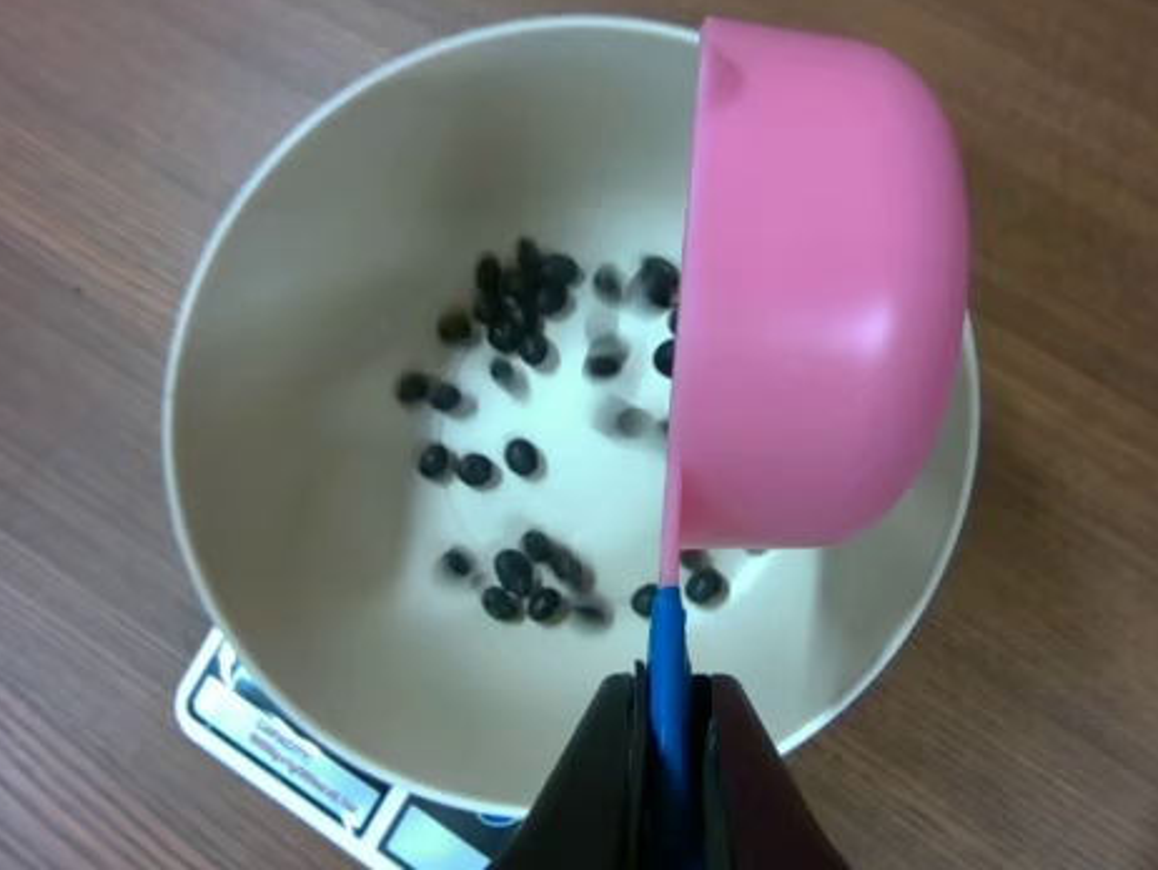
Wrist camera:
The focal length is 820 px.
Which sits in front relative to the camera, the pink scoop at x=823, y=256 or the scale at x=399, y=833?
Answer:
The pink scoop
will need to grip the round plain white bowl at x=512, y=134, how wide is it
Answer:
Roughly 0.105 m
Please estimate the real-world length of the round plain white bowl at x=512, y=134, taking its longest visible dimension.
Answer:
Roughly 0.156 m
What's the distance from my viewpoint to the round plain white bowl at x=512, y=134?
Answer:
Roughly 0.209 m
